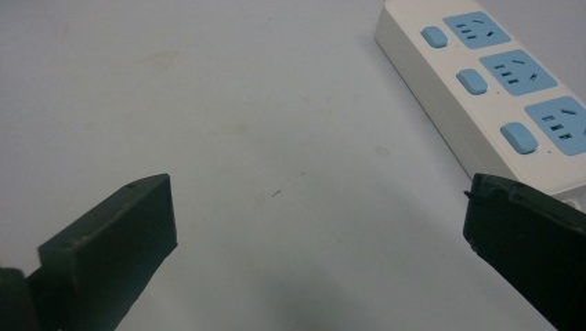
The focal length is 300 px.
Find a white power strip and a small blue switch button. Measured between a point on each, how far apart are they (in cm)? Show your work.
White power strip: at (507, 113), depth ≈ 16.4 cm
Small blue switch button: at (516, 133), depth ≈ 15.5 cm
Difference in the image plane ≈ 1.2 cm
Depth difference = 16.4 − 15.5 = 0.9 cm
Total distance = √(difference in the image plane² + depth difference²) = √(1.2² + 0.9²) = 1.5 cm
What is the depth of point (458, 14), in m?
0.210
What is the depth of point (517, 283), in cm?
7.6
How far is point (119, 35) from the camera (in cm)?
23.2
